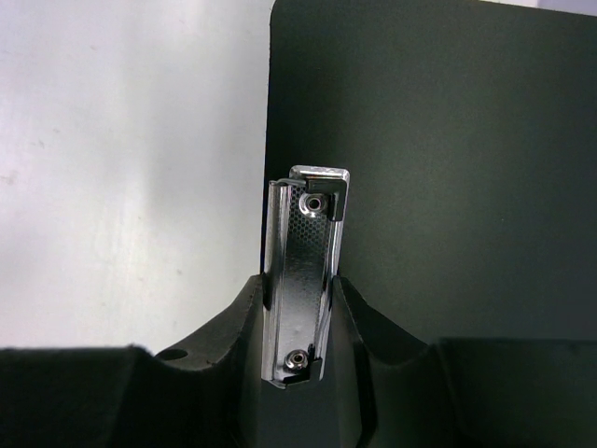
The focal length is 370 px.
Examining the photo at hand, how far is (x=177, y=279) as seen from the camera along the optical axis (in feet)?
1.30

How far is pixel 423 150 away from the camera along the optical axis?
16.5 cm

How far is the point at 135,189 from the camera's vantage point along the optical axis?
0.35 m

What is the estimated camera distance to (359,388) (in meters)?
0.07

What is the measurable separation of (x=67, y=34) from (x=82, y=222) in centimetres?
15.9

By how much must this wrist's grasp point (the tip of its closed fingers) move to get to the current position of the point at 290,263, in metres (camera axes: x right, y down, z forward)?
(-0.003, -0.010, -0.014)

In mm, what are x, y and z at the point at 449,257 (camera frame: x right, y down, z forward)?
(72, 15, 180)

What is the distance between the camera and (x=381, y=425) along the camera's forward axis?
2.36 inches

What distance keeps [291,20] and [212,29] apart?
9.49 inches

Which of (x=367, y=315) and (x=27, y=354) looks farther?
(x=367, y=315)

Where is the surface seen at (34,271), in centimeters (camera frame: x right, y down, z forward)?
(-24.6, 4.1, 33.1)

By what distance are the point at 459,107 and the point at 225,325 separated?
0.14 meters

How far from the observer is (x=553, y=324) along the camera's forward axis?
0.20m

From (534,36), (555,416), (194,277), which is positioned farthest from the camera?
(194,277)

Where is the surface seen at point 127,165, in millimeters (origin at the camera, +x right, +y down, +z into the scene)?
(-165, -57, 342)

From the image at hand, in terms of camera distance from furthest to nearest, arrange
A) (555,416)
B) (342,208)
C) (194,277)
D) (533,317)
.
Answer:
(194,277), (533,317), (342,208), (555,416)

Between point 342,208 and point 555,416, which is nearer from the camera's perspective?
point 555,416

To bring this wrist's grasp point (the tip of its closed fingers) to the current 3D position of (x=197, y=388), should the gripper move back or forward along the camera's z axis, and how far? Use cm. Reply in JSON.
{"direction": "back", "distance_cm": 10.1}

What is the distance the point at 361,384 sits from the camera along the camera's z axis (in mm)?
64

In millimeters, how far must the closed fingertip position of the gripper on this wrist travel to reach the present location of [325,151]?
56

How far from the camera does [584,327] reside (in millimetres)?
204

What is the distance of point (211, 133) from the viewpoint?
1.211 ft

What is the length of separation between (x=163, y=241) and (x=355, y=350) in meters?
0.34

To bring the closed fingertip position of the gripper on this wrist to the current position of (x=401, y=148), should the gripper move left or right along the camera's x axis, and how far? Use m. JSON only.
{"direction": "right", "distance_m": 0.046}

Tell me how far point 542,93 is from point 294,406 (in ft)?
0.59

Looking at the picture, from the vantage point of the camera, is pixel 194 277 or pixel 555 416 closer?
pixel 555 416

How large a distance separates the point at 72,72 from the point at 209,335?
1.037 ft
